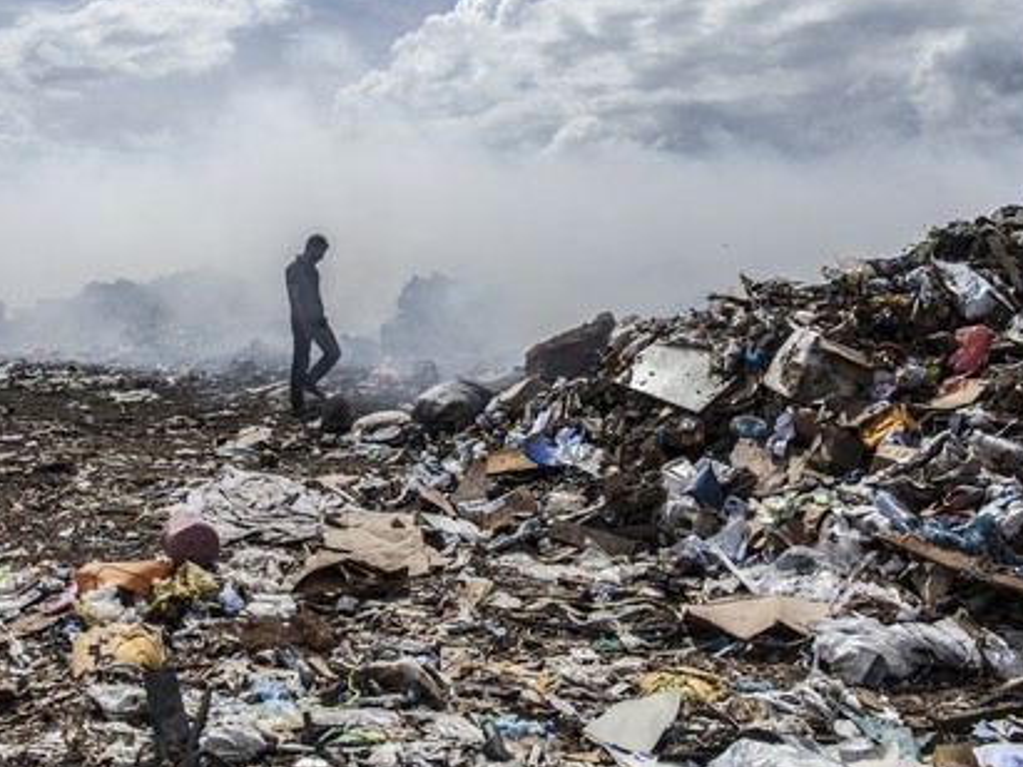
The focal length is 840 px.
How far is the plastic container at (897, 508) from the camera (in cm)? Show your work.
Edges: (874, 491), (915, 529)
Actual span ≈ 31.6 cm
Apparent span = √((915 − 874)² + (529 − 491)²) = 56 px
Distance = focal length × actual span / apparent span = 840 × 31.6 / 56 = 474.0 cm
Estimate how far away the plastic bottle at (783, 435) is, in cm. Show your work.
Edges: (791, 407), (775, 455)
Actual span ≈ 37.0 cm
Apparent span = √((791 − 775)² + (455 − 407)²) = 51 px
Distance = focal length × actual span / apparent span = 840 × 37.0 / 51 = 609.4 cm
